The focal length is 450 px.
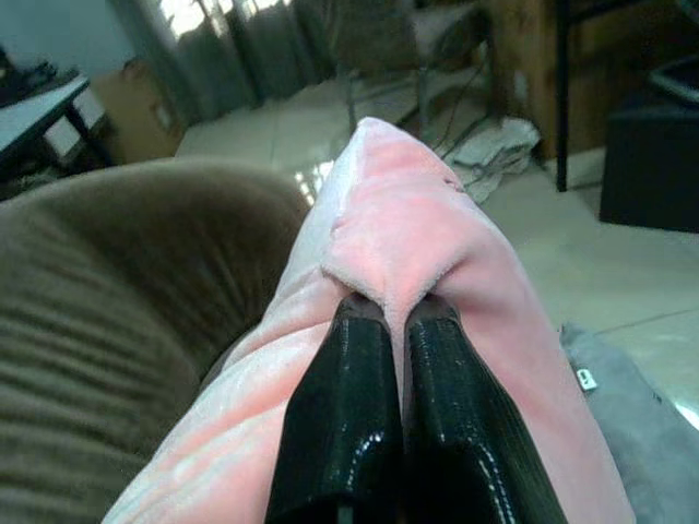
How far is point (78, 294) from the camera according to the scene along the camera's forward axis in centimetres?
55.3

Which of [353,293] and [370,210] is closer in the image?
[353,293]

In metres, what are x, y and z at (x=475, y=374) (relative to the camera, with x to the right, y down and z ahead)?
(0.019, 0.017, 0.067)

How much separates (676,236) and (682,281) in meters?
0.140

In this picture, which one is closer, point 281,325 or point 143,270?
point 281,325

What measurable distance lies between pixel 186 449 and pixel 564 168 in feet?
4.256

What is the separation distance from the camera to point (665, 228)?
3.390 ft

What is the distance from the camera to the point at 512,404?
0.220 feet

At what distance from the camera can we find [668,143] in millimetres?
912

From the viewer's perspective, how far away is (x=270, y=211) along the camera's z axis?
680 mm

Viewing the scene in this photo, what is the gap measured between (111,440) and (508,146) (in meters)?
1.232

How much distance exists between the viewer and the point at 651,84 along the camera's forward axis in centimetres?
95.9

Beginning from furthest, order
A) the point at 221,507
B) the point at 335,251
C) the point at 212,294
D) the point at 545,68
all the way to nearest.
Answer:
the point at 545,68, the point at 212,294, the point at 335,251, the point at 221,507

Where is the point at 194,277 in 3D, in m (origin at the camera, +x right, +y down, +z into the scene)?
(-0.229, 0.022, 0.648)

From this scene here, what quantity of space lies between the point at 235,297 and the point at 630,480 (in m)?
0.545

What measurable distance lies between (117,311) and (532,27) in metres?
1.212

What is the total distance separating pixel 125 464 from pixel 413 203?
522 millimetres

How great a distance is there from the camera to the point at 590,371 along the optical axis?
1.720ft

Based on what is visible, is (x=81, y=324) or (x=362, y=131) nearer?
(x=362, y=131)

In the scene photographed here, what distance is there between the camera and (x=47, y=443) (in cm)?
44.9

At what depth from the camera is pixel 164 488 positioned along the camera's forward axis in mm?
99

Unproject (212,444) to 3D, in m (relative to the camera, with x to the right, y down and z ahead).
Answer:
(-0.032, 0.042, 0.102)

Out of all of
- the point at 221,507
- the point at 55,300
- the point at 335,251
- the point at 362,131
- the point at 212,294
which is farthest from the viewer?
the point at 212,294
